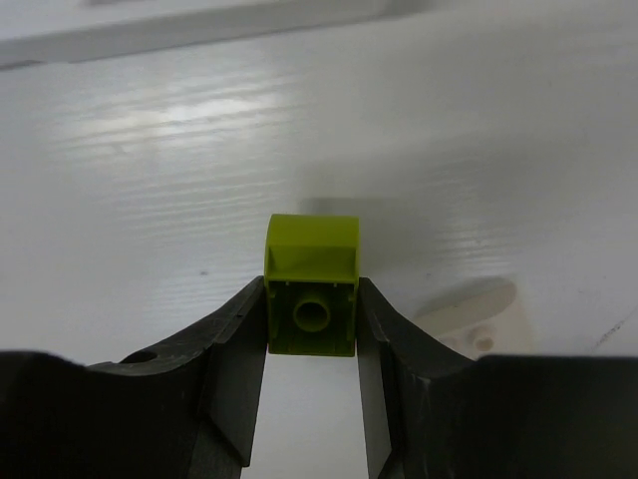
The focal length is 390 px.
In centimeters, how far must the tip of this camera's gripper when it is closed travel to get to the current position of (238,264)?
4.2

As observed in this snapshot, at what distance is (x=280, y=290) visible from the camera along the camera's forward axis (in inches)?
5.22

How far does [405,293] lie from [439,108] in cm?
7.9

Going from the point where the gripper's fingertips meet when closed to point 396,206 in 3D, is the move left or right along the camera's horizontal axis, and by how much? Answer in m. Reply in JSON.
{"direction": "right", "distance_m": 0.034}

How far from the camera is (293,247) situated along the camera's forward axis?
12.6 cm

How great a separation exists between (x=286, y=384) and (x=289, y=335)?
0.226ft

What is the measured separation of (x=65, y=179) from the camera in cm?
16.3

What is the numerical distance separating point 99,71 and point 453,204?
148 millimetres

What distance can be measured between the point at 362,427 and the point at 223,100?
0.556 feet

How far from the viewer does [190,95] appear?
150mm

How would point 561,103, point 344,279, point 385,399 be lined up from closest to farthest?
1. point 385,399
2. point 344,279
3. point 561,103

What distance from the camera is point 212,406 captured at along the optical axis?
2.93 inches

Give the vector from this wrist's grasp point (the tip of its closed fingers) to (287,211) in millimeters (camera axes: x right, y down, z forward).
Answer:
(-11, -30, 15)

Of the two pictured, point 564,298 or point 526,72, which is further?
point 564,298

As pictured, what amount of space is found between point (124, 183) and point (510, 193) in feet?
0.524

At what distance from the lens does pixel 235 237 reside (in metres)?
0.169

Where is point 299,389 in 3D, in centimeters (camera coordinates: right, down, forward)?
(-1.4, 7.6, 19.4)

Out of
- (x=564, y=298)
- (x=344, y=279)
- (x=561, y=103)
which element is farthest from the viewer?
(x=564, y=298)

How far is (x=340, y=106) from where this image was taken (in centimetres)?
15.0

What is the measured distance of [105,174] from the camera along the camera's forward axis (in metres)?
0.162

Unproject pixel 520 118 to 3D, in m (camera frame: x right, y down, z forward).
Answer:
(0.074, -0.045, 0.149)

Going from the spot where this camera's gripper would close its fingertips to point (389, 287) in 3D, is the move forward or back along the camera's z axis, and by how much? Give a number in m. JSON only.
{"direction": "forward", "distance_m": 0.025}

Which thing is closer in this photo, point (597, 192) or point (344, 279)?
point (344, 279)

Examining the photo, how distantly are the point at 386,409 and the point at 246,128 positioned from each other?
0.120 meters

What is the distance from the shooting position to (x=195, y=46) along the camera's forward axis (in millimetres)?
145

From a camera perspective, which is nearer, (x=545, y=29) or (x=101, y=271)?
(x=545, y=29)

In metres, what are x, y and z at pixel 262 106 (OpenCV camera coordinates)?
(-0.025, -0.050, 0.151)
